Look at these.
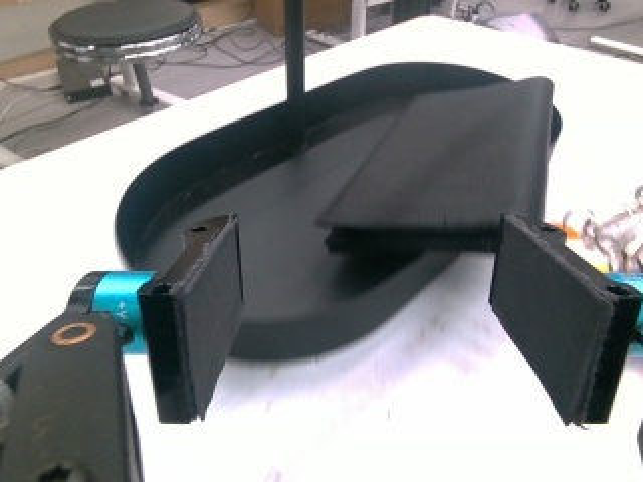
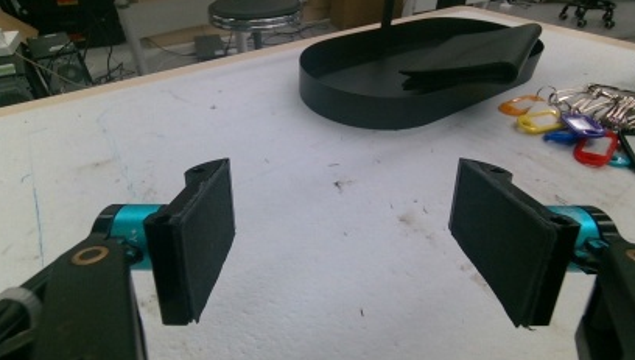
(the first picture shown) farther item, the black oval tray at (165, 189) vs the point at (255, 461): the black oval tray at (165, 189)
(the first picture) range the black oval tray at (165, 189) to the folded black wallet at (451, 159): 16 centimetres
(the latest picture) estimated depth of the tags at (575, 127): 27 centimetres
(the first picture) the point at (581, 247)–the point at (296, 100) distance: 19 centimetres
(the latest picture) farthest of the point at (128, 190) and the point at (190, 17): the point at (190, 17)
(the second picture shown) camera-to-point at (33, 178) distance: 23 centimetres
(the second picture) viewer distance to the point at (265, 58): 40 centimetres
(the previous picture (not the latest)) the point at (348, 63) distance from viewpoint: 47 centimetres
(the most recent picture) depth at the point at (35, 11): 195 centimetres
